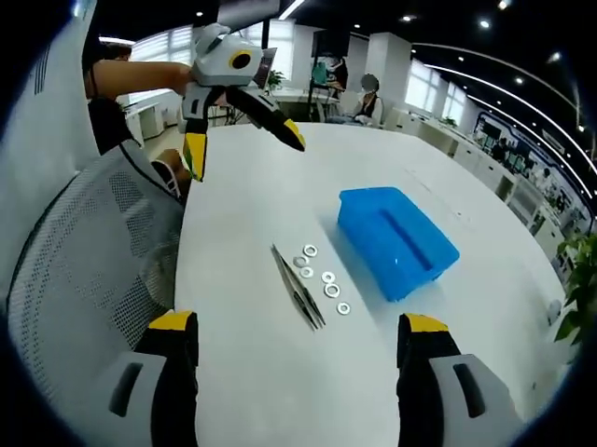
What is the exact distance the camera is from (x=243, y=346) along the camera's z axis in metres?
0.161

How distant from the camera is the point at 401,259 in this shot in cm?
26.1

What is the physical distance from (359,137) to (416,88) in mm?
5000

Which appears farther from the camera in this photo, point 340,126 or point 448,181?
point 340,126

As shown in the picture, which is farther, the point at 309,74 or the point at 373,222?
the point at 309,74

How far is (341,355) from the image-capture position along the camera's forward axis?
163mm

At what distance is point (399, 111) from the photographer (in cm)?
282.5

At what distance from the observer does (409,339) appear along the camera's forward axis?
75 mm

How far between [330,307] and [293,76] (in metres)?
4.393

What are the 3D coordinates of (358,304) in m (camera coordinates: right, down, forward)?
(0.067, 0.089, 0.208)

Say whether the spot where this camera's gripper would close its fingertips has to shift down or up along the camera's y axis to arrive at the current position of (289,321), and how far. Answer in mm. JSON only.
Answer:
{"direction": "down", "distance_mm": 35}

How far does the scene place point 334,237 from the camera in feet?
0.940

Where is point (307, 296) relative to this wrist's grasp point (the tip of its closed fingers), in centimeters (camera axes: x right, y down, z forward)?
(0.4, 1.4, 8.3)

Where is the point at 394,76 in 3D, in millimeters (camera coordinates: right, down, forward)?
(1963, -3174, 2875)

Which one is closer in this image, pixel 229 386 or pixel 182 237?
pixel 229 386

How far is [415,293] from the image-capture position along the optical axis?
0.221 m

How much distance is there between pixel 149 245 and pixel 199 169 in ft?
0.536

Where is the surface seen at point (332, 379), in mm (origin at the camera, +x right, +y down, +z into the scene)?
(30, 143, 144)

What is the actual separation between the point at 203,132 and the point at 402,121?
148.67 inches

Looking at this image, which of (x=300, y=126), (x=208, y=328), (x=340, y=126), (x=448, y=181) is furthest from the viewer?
(x=340, y=126)

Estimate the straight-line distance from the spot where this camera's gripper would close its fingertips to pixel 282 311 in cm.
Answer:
7.8

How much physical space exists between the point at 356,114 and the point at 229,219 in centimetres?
224.4

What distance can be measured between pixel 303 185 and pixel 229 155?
232 millimetres

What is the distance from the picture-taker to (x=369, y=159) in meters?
0.540

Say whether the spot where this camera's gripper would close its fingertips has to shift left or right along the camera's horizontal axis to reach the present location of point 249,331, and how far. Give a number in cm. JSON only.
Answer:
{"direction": "left", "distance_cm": 5.5}

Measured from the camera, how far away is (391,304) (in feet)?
0.689

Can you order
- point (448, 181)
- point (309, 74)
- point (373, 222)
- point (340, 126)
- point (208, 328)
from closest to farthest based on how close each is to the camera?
1. point (208, 328)
2. point (373, 222)
3. point (448, 181)
4. point (340, 126)
5. point (309, 74)
